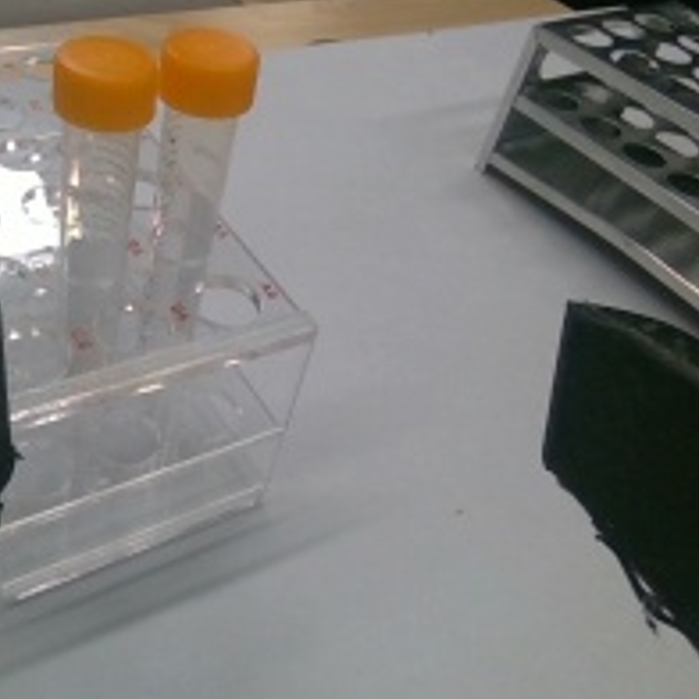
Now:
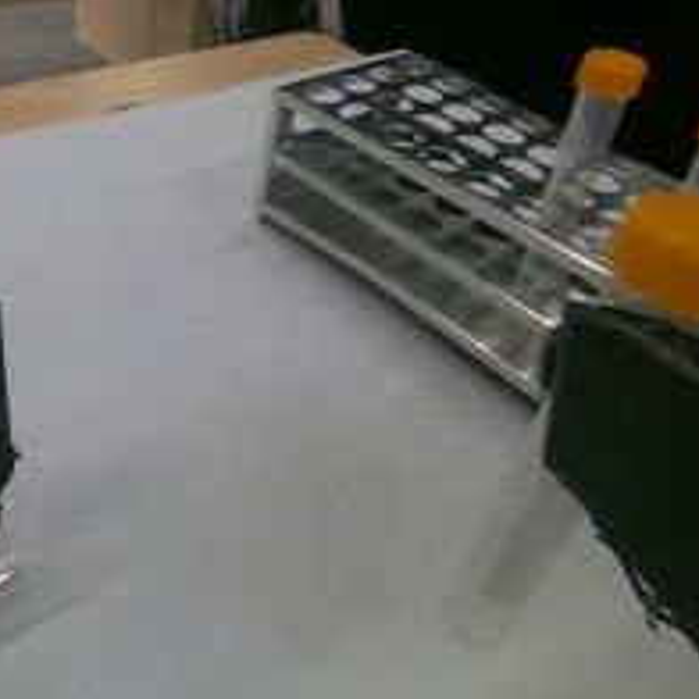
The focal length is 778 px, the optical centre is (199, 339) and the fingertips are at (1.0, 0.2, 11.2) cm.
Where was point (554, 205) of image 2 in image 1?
out of view
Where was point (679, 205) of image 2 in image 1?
out of view
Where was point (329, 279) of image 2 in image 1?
[564, 239]
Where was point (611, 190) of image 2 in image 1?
out of view
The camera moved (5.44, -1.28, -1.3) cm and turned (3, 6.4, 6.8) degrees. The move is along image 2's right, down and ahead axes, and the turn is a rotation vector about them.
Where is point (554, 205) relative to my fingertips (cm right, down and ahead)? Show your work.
In image 1: out of view, so can't triangulate
Depth ≈ 30.4 cm
Right of the camera = (x − centre x) × depth / focal length = (554 − 199) × 30.4 / 778 = 13.9 cm
Down from the camera = (y − centre y) × depth / focal length = (205 − 339) × 30.4 / 778 = -5.2 cm
From the fingertips = (right, down, depth) − fingertips = (13.9, -5.2, 30.4) − (1.0, 0.2, 11.2) = (12.9, -5.4, 19.2) cm
Would closing now pinch that exact spot? no
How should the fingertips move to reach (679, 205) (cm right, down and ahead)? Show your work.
In image 1: out of view, so can't triangulate
Depth ≈ 12.1 cm
Right of the camera = (x − centre x) × depth / focal length = (679 − 199) × 12.1 / 778 = 7.5 cm
Down from the camera = (y − centre y) × depth / focal length = (205 − 339) × 12.1 / 778 = -2.1 cm
From the fingertips = (right, down, depth) − fingertips = (7.5, -2.1, 12.1) − (1.0, 0.2, 11.2) = (6.5, -2.3, 0.9) cm
Would closing now pinch that exact spot? no
